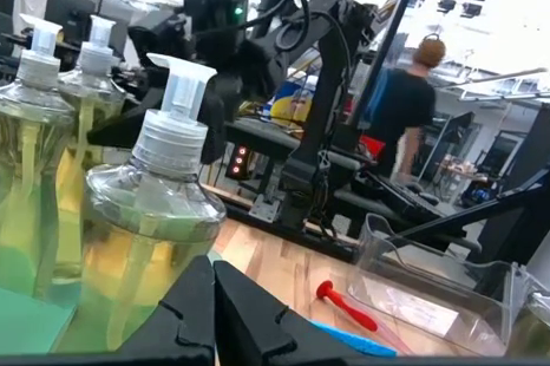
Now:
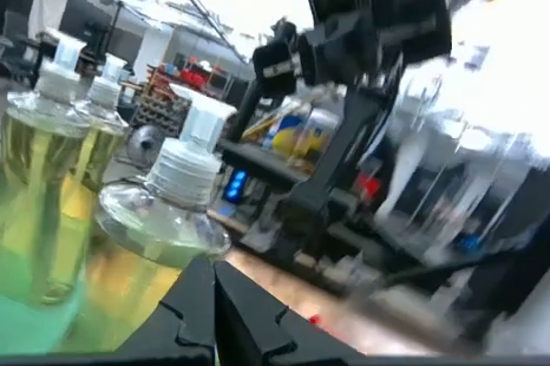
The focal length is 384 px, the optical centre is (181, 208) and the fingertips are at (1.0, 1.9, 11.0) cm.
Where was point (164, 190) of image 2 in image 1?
[151, 163]
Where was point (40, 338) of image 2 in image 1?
[47, 329]
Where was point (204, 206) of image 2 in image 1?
[194, 175]
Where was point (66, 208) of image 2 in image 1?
[65, 198]
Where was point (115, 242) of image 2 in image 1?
[108, 223]
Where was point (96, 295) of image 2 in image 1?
[93, 280]
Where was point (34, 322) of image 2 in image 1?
[40, 314]
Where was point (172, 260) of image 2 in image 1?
[168, 234]
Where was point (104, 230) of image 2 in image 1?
[96, 212]
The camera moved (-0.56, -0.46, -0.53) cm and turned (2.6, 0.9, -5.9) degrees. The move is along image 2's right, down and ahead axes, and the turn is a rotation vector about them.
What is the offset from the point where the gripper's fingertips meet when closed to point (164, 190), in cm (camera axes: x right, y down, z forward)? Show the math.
Match in image 1: (151, 163)
Lens distortion: small
Without the rotation = (151, 163) rotated by (-2.6, -0.9, 5.9) degrees = (149, 177)
Disparity in x = 149 - 164 = -15 px
Pixels from centre = 149 - 181 = -32 px
Depth = (focal length · move right - pixels from centre · move ahead) / disparity = (384 · (-0.56) - (-32) · (-0.53)) / (-15) = (-215.04 - 16.96) / (-15) = -232 / (-15) = 15.5 cm
Right of the camera = (x - centre x) · depth / focal length = (164 - 181) · 15.5 / 384 = -0.7 cm
Down from the camera = (y - centre y) · depth / focal length = (190 - 208) · 15.5 / 384 = -0.7 cm
From the fingertips = (right, down, depth) - fingertips = (-0.7, -0.7, 15.5) - (1.0, 1.9, 11.0) = (-1.7, -2.6, 4.5) cm
Would the fingertips close on that exact spot? no
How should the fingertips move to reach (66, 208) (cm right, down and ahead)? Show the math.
Match in image 1: (65, 198)
Lens distortion: small
Without the rotation = (65, 198) rotated by (-2.6, -0.9, 5.9) degrees = (59, 203)
Disparity in x = 59 - 66 = -7 px, too small to triangulate
Estimated depth ≈ 31.0 cm
Right of the camera = (x - centre x) · depth / focal length = (66 - 181) · 31.0 / 384 = -9.3 cm
Down from the camera = (y - centre y) · depth / focal length = (208 - 208) · 31.0 / 384 = 0.0 cm
From the fingertips = (right, down, depth) - fingertips = (-9.3, 0.0, 31.0) - (1.0, 1.9, 11.0) = (-10.3, -1.9, 20.0) cm
Would the fingertips close on that exact spot? no
